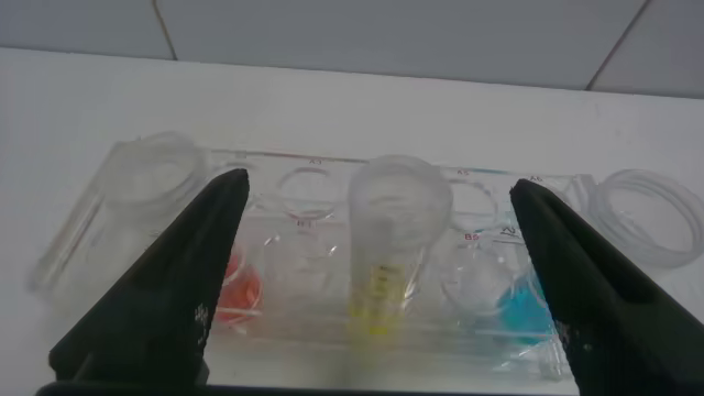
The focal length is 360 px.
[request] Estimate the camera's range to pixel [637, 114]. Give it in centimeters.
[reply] Close to 31.7 cm.
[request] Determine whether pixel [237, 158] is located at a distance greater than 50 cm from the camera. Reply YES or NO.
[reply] NO.
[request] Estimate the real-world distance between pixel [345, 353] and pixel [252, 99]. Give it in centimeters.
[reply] Estimated: 23.1 cm.
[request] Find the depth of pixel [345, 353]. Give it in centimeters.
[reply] 19.5 cm.
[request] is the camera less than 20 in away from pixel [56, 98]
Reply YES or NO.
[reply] YES.
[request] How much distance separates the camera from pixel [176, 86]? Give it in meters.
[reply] I'd estimate 0.331 m.
